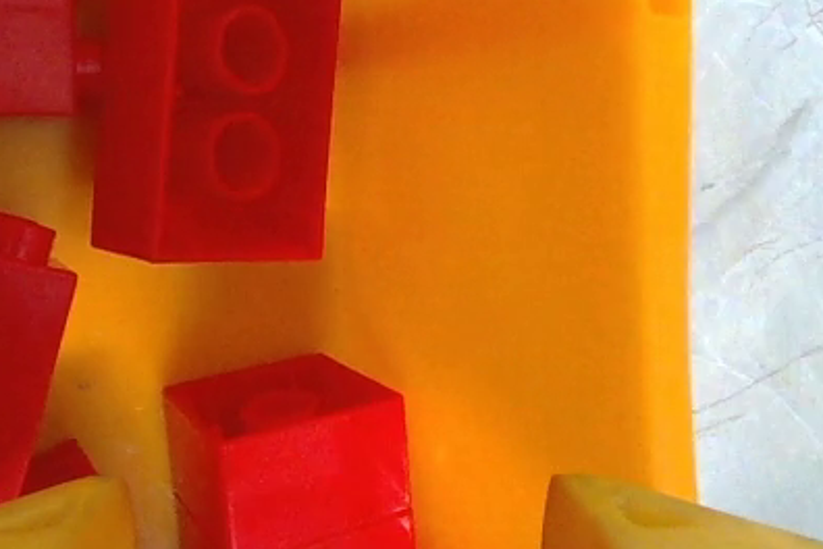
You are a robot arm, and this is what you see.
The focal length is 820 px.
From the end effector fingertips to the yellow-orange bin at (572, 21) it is 6.5 centimeters.
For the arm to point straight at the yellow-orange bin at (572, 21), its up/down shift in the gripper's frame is 5.0 centimeters up.
